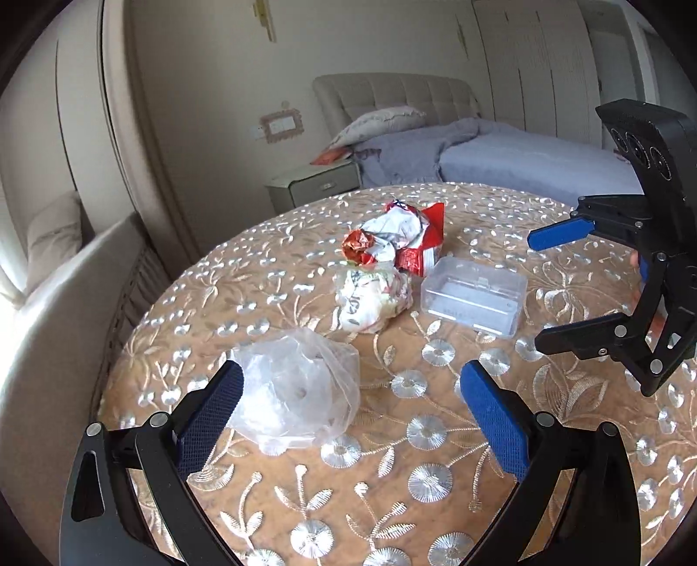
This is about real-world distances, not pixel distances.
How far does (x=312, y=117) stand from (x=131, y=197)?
1.262 m

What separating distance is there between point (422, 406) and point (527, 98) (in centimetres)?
376.1

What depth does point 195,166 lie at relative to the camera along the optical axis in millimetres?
1250

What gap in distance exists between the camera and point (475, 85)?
2.180 m

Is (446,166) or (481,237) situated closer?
(481,237)

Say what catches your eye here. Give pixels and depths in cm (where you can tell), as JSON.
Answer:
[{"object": "clear plastic box", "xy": [472, 294]}, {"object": "round embroidered table", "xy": [414, 456], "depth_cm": 13.1}, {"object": "crumpled printed wrapper ball", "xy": [373, 298], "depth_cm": 19.9}, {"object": "crumpled clear plastic bag", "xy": [296, 392]}, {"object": "nightstand", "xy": [314, 186], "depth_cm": 141.1}, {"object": "bed", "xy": [500, 157], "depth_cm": 89.1}]

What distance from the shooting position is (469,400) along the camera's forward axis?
0.098m

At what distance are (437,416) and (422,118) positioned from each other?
1865 mm

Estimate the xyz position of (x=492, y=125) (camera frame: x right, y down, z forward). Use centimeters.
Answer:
(127.7, -150.0, 181.3)

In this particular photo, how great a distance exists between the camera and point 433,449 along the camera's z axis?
0.435ft

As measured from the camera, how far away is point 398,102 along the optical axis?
1695 millimetres

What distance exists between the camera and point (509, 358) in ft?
0.555

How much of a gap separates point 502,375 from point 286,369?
0.145 meters

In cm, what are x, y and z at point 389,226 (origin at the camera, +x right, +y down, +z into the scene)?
(3.6, -6.0, 23.5)

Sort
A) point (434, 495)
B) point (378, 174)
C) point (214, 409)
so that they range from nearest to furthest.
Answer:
point (214, 409), point (434, 495), point (378, 174)

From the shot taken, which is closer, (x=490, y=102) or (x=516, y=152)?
(x=516, y=152)

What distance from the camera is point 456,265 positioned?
0.864 feet

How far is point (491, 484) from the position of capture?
10.4cm
